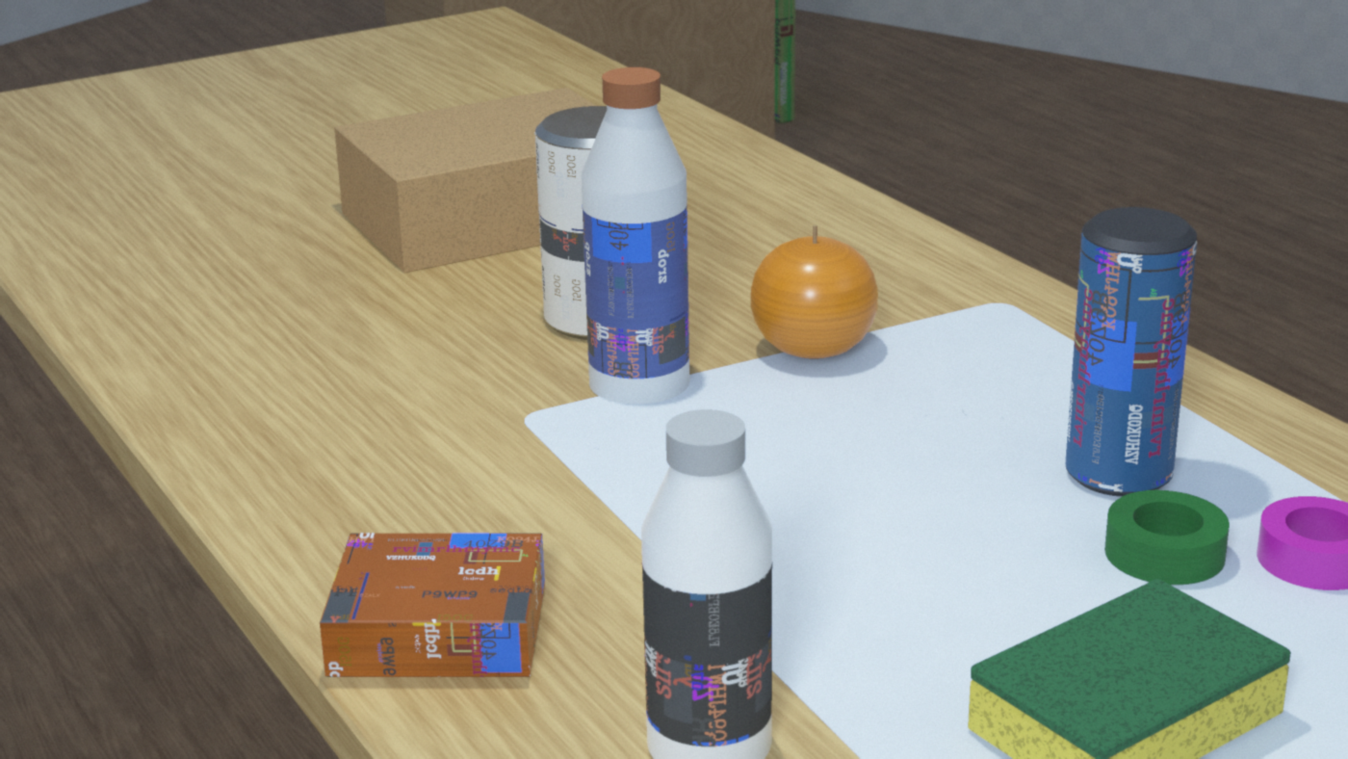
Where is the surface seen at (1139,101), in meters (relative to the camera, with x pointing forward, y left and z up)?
(3.887, -0.880, 0.525)

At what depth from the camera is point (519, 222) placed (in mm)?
1303

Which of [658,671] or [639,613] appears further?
[639,613]

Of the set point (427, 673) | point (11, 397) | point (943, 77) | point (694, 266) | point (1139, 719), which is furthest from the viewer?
point (943, 77)

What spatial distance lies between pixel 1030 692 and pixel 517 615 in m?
0.216

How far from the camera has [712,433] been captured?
30.11 inches

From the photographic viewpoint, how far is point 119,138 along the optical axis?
1.525m

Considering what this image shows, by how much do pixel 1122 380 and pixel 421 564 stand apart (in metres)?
0.341

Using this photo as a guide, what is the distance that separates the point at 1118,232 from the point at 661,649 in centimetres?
32.1

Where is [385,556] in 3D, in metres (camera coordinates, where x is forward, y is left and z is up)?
(0.912, 0.128, -0.078)

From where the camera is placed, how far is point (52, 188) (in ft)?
4.693

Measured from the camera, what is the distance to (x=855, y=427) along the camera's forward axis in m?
1.079

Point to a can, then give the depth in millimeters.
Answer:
(1129,350), 968 millimeters

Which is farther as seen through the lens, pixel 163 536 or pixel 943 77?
pixel 943 77

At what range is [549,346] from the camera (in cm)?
117.9

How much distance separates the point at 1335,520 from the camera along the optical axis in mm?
954

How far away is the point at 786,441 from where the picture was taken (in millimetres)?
1065

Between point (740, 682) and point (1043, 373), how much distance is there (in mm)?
403
